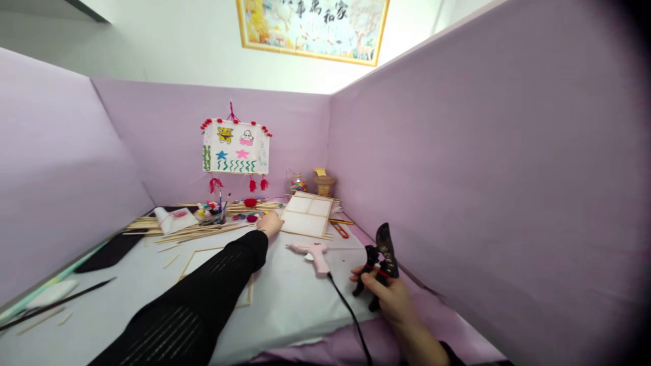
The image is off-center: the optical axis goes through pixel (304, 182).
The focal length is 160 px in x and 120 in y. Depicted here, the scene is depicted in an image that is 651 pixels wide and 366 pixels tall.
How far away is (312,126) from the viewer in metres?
0.687

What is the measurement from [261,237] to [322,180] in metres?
0.373

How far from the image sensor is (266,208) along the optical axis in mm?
690

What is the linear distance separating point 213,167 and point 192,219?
309 millimetres

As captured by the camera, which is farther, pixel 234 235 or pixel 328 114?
pixel 328 114

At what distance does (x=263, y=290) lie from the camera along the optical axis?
13.17 inches

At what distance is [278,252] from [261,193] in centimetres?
42.5

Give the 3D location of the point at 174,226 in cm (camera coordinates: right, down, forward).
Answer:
(-44.1, 19.6, 54.2)

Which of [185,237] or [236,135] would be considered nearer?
[236,135]

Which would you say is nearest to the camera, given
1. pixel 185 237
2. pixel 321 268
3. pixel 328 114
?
pixel 321 268

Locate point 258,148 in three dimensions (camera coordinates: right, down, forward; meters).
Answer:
(-0.144, -0.146, 0.501)

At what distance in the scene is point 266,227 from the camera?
438 mm

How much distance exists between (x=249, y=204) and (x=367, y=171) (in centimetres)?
51.0

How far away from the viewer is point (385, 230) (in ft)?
1.025

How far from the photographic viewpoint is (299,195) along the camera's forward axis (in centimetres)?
67.5

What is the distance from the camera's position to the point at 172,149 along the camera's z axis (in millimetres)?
648

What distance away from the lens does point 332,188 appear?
0.701m

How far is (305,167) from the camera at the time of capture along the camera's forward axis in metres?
0.748

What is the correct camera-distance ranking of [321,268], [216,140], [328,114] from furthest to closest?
[328,114]
[216,140]
[321,268]

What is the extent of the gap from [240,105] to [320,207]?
0.612 m

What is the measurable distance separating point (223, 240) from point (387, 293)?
459 millimetres

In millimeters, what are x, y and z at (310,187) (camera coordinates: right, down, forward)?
(30, 29, 783)
